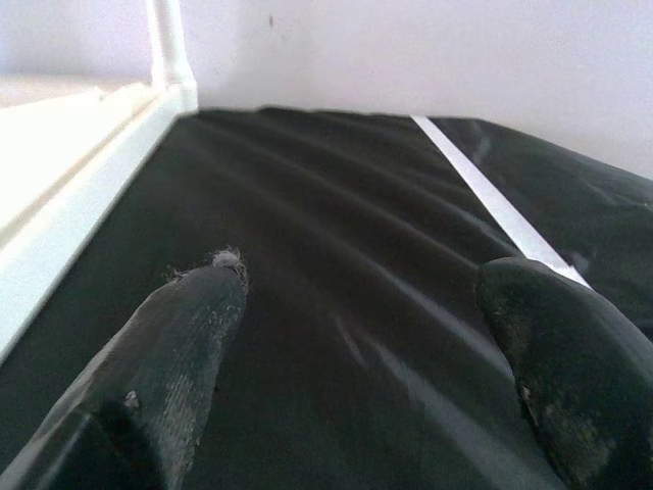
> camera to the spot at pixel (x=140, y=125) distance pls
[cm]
39.4
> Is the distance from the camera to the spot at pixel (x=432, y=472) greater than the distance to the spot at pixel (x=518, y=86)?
No.
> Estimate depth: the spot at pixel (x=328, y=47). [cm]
48.1
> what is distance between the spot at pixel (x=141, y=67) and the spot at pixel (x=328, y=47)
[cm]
21.6
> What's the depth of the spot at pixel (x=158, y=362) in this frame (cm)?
6.1
